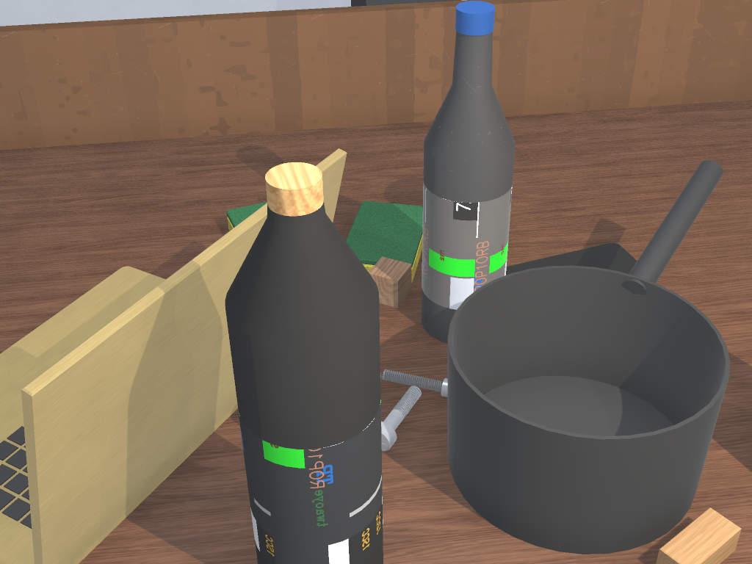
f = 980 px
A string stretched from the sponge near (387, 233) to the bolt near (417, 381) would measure 21.6 cm.
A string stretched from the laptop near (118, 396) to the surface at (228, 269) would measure 11.5 cm.
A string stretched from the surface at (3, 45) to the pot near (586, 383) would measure 78.4 cm.
